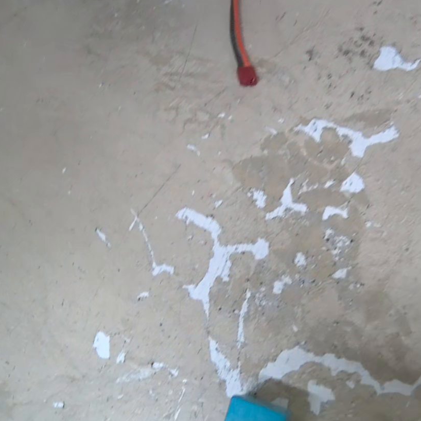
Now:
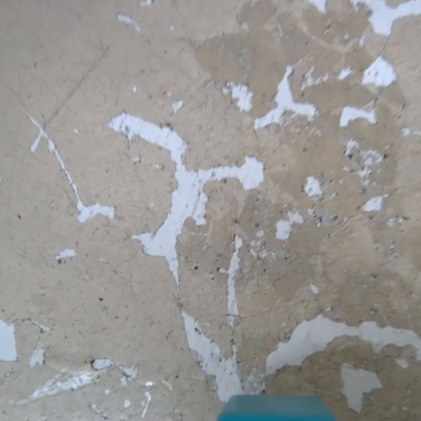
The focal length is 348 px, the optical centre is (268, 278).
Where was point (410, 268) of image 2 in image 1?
[362, 319]
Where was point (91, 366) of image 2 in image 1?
[151, 366]
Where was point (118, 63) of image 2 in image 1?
[184, 175]
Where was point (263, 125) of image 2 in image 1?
[271, 217]
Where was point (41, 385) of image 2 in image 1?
[121, 375]
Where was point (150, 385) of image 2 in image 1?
[185, 381]
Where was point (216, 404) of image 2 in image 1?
[224, 399]
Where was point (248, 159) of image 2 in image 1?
[260, 239]
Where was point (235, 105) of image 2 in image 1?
[254, 203]
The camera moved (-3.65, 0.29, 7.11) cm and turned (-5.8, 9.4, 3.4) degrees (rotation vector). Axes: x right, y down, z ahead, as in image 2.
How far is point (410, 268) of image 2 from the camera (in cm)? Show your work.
Same point in image 1: (362, 319)
Lens distortion: small
Without the rotation = (362, 319) rotated by (5.8, -9.4, -3.4) degrees = (304, 279)
Parallax in x = 304 - 410 = -106 px
Pixels from centre = 304 - 268 = 36 px
Depth = (focal length * move right - pixels from centre * move ahead) / parallax = (348 * (-3.65) - 36 * 7.11) / (-106) = (-1270.2 - 255.96) / (-106) = -1526.16 / (-106) = 14.4 cm
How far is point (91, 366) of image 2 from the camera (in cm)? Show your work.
Same point in image 1: (151, 366)
Lens distortion: small, but non-square pixels can throw off triangulation
Depth ~ 13.6 cm
